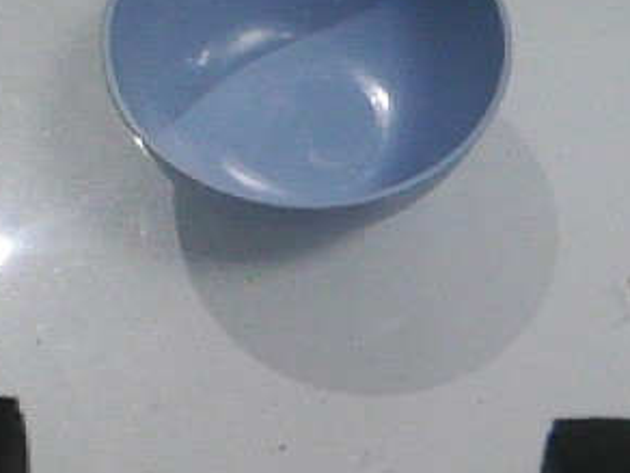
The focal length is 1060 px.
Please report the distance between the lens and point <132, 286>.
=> 36.5 centimeters
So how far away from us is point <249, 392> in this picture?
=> 34.6 centimeters
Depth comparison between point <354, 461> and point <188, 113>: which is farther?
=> point <188, 113>
